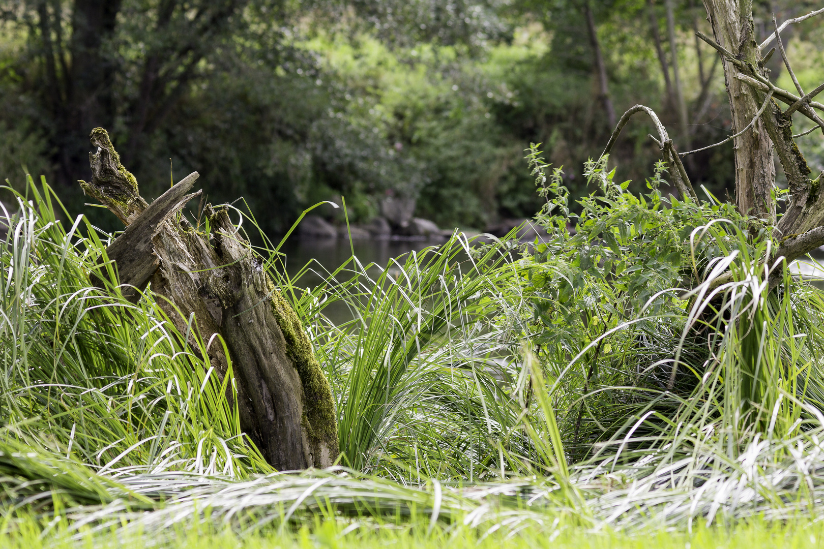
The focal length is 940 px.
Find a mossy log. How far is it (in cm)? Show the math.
Position in the image: (225, 313)
Edges: (91, 132), (333, 461)
Size in the image = √((333 − 91)² + (461 − 132)²) = 408 px
Actual size ≈ 95.0 cm
Depth = focal length × actual size / size in the image = 940 × 95.0 / 408 = 218.9 cm
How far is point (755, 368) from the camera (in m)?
1.996
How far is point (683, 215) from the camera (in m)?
2.202
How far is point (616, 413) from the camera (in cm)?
232.7
